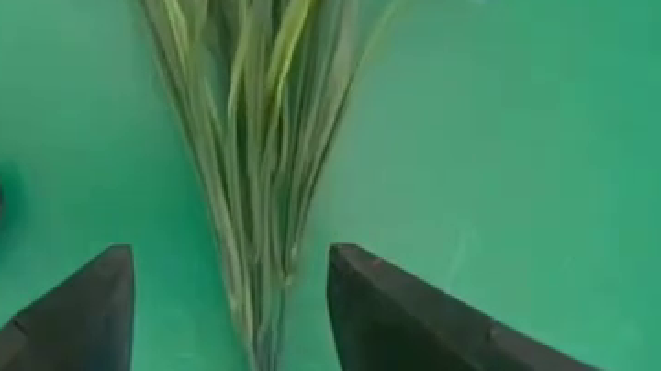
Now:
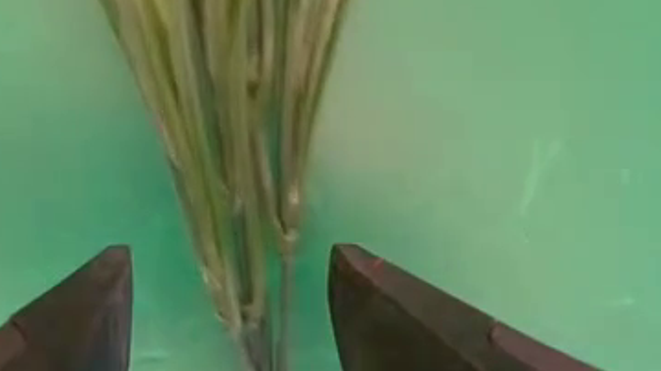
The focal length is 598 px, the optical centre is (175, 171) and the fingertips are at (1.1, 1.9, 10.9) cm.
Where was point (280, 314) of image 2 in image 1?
[277, 333]
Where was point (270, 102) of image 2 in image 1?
[283, 186]
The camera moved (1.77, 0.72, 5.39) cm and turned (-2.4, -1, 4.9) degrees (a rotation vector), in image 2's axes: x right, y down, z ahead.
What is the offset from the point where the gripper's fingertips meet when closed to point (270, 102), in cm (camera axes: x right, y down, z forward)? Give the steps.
In image 1: (283, 186)
Lens distortion: small
With the camera's turn undone = (283, 186) rotated by (2.4, 1, -4.9) degrees = (294, 151)
Disparity in y = 151 - 102 = 49 px
Pixels from centre = 151 - 171 = -20 px
Depth = (focal length * move down - pixels from centre * move ahead) / disparity = (598 * 0.72 - (-20) * 5.39) / 49 = (430.56 - (-107.8)) / 49 = 538.36 / 49 = 11.0 cm
Right of the camera = (x - centre x) * depth / focal length = (270 - 175) * 11.0 / 598 = 1.7 cm
Down from the camera = (y - centre y) * depth / focal length = (102 - 171) * 11.0 / 598 = -1.3 cm
From the fingertips = (right, down, depth) - fingertips = (1.7, -1.3, 11.0) - (1.1, 1.9, 10.9) = (0.6, -3.2, 0.1) cm
Between the fingers? no
